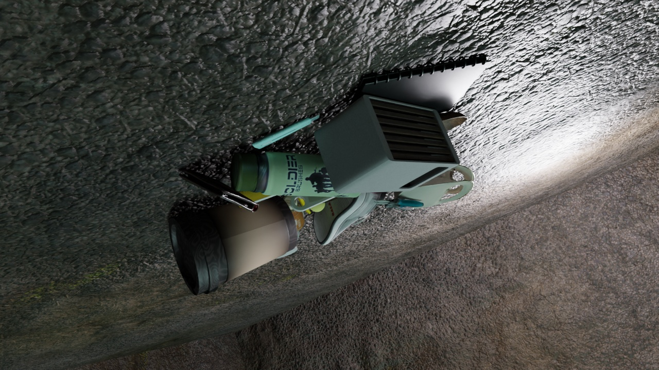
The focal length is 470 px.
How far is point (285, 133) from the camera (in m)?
0.77
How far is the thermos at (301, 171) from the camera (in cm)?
83.1
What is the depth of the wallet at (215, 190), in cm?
81.6
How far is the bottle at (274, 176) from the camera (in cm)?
90.5
